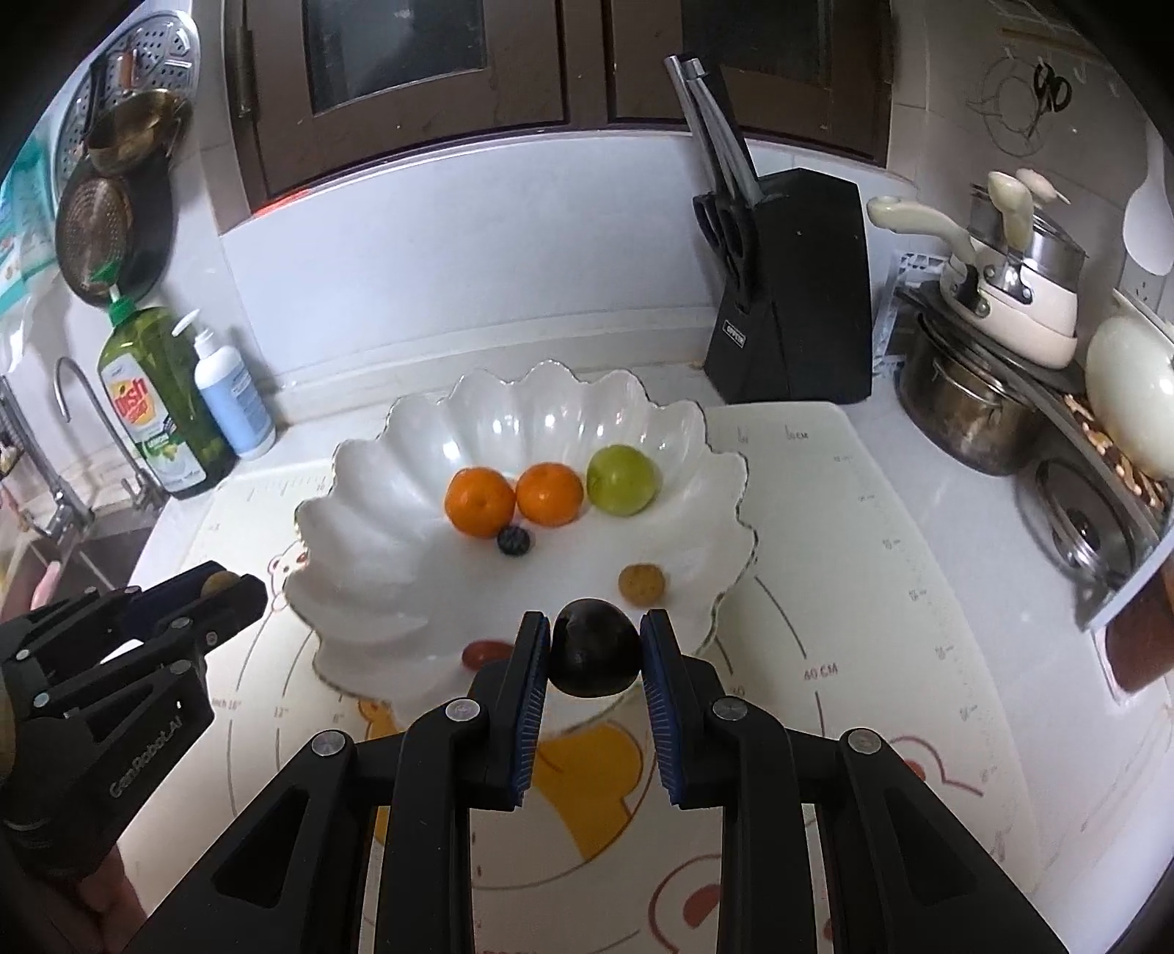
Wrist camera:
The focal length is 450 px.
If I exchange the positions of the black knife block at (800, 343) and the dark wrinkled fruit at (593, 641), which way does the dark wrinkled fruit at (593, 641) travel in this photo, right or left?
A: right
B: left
A
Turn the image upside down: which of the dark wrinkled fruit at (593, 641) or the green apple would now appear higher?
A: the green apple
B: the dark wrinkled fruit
B
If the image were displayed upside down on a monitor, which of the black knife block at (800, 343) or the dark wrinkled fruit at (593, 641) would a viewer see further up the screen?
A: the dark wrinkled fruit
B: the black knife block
A
